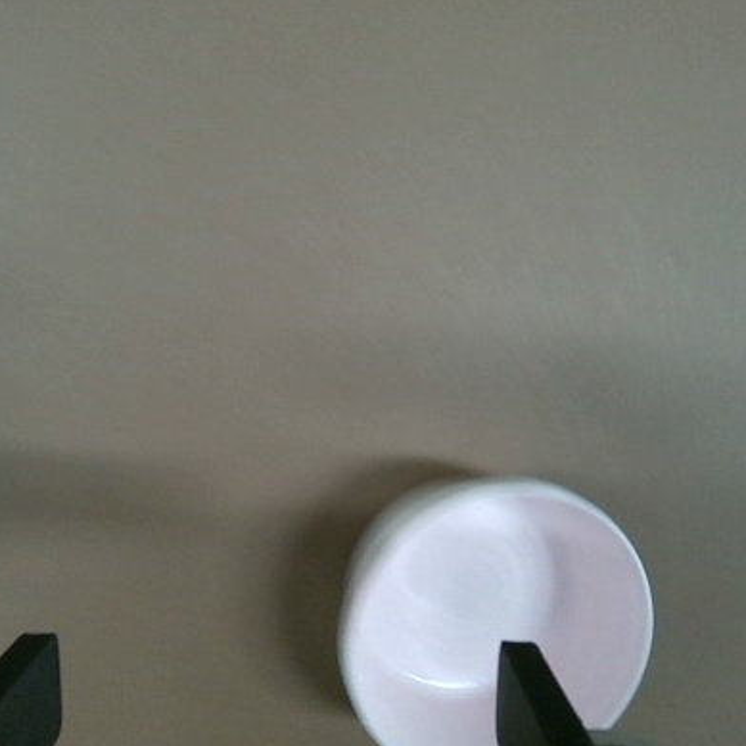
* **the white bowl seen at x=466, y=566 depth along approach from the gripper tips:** 12cm
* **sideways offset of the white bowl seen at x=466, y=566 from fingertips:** Right: 6cm
